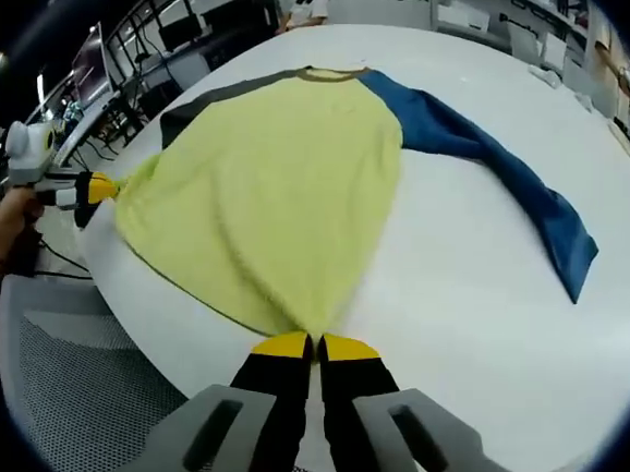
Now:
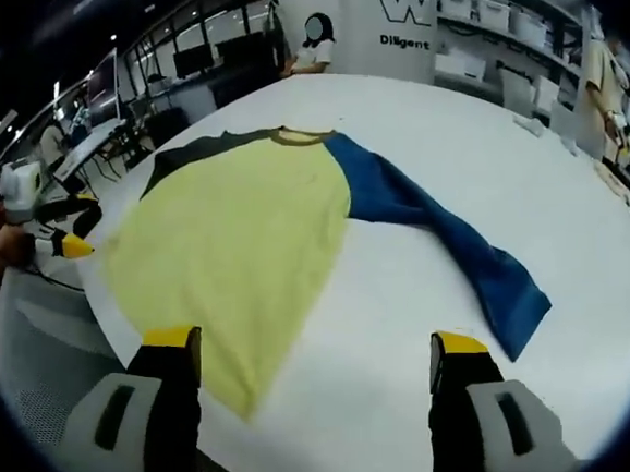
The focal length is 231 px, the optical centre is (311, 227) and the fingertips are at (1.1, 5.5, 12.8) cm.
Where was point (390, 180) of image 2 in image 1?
[439, 114]
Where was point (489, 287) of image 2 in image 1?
[550, 226]
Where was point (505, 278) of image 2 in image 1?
[561, 218]
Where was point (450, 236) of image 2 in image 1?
[509, 172]
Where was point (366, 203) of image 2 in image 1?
[419, 133]
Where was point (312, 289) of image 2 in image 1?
[377, 216]
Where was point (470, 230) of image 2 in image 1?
[526, 168]
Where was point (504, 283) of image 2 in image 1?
[560, 223]
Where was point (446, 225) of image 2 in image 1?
[504, 161]
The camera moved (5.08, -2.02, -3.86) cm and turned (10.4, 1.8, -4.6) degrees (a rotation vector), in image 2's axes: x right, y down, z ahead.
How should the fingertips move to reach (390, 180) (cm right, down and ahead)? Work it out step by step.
In image 1: (439, 114)
Lens distortion: too large to triangulate
Depth by eye ≈ 30.3 cm
Right of the camera ≈ 11.1 cm
Down from the camera ≈ -6.5 cm
Offset = (right, down, depth) - fingertips = (11.1, -6.5, 30.3) - (1.1, 5.5, 12.8) = (10.0, -12.0, 17.5) cm
Between the fingers? no
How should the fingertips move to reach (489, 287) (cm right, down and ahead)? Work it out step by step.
In image 1: (550, 226)
Lens distortion: too large to triangulate
Depth by eye ≈ 17.4 cm
Right of the camera ≈ 17.9 cm
Down from the camera ≈ 6.1 cm
Offset = (right, down, depth) - fingertips = (17.9, 6.1, 17.4) - (1.1, 5.5, 12.8) = (16.8, 0.6, 4.6) cm
Between the fingers? no
